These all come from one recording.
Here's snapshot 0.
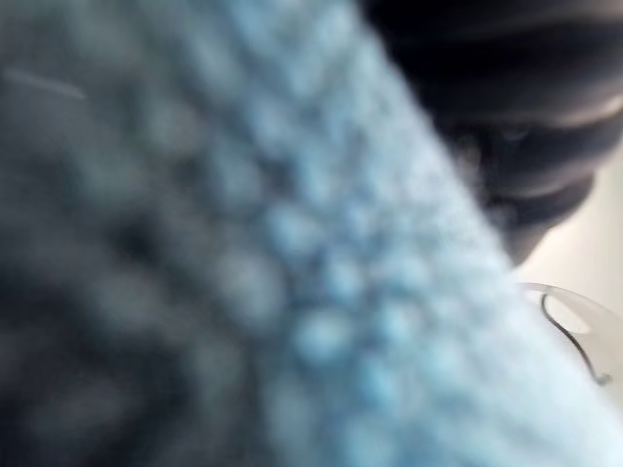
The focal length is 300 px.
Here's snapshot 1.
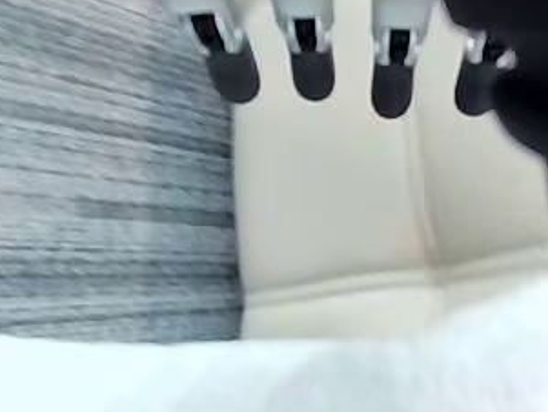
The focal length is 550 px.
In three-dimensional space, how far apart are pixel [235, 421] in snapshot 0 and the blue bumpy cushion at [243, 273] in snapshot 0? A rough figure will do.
19 mm
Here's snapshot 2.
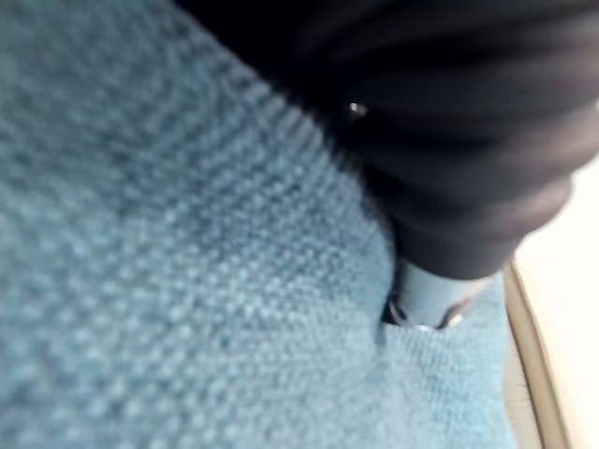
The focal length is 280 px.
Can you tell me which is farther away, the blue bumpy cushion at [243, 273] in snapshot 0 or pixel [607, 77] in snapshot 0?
pixel [607, 77] in snapshot 0
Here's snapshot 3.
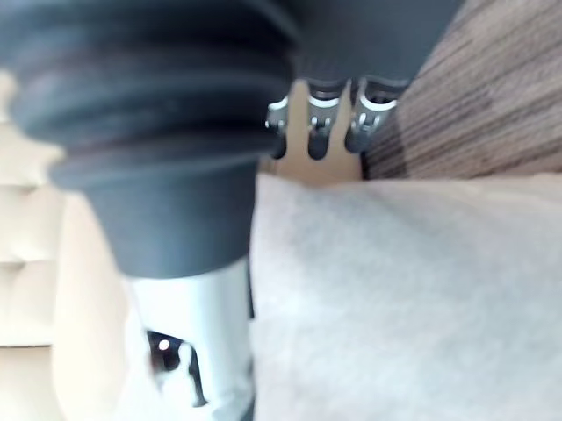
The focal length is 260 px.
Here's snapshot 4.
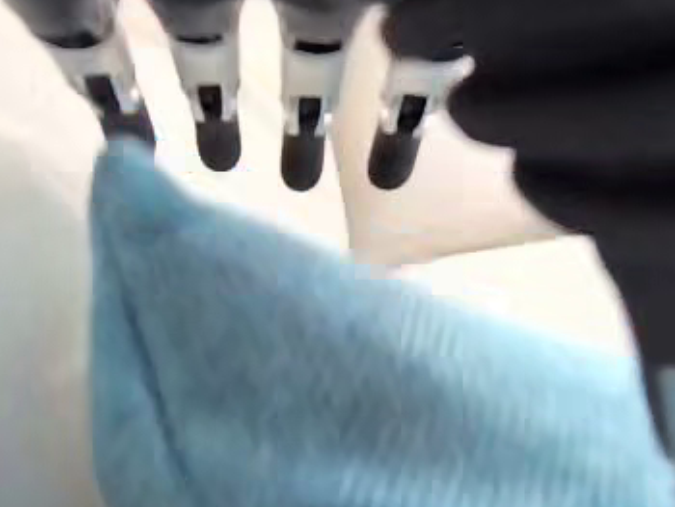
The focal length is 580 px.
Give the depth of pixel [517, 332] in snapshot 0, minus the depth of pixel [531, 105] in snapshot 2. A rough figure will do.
-22 mm
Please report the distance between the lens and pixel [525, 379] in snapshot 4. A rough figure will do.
130 mm
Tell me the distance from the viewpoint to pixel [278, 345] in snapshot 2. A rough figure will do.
75 mm
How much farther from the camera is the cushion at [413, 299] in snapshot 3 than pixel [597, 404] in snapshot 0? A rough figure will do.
49 mm
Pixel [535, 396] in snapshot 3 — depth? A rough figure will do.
106 mm
